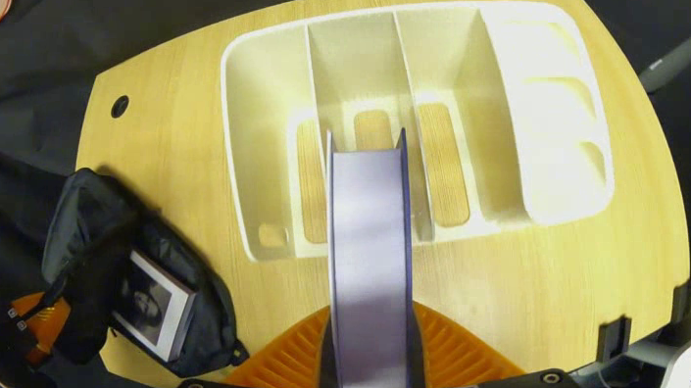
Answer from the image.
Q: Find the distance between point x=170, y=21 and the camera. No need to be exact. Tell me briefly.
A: Point x=170, y=21 has a depth from the camera of 17 inches.
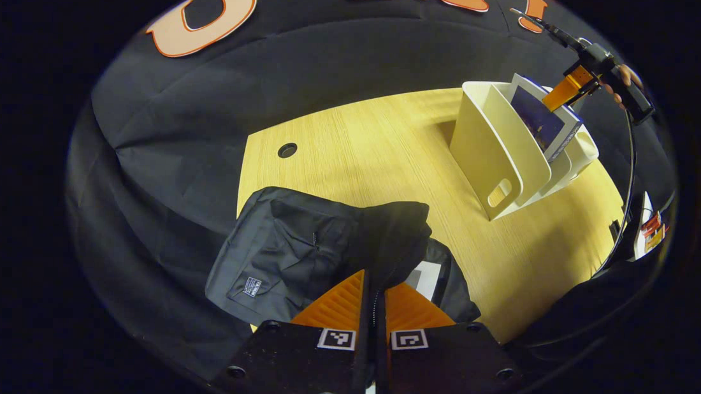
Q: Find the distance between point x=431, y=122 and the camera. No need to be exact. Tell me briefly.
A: Point x=431, y=122 has a depth from the camera of 20 inches.
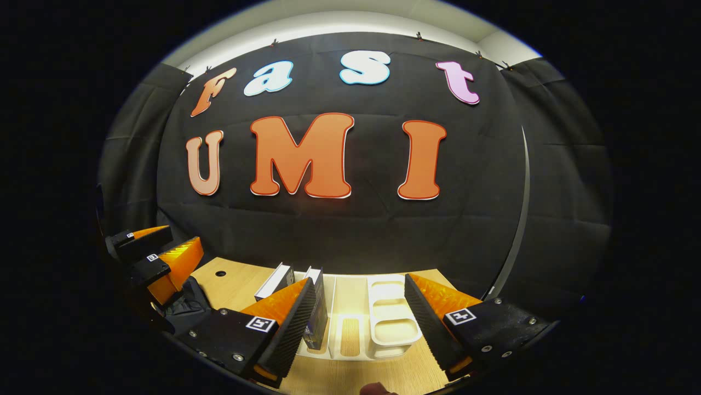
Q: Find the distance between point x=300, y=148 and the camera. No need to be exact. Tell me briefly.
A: Point x=300, y=148 has a depth from the camera of 20 inches.
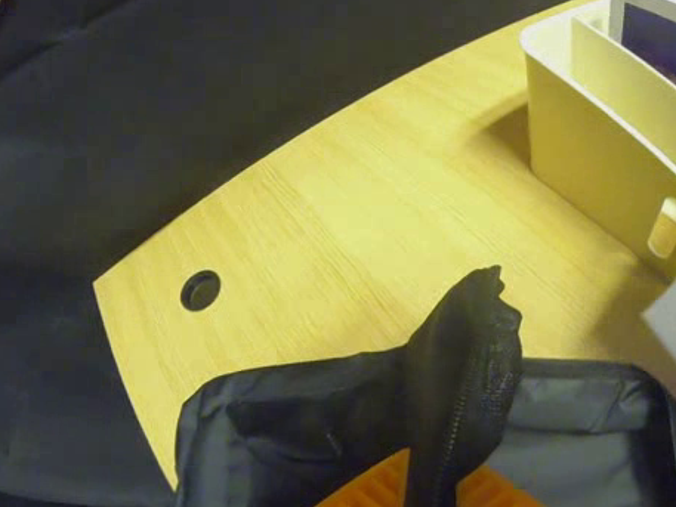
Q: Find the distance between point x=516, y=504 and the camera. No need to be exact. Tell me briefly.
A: Point x=516, y=504 has a depth from the camera of 4 inches.
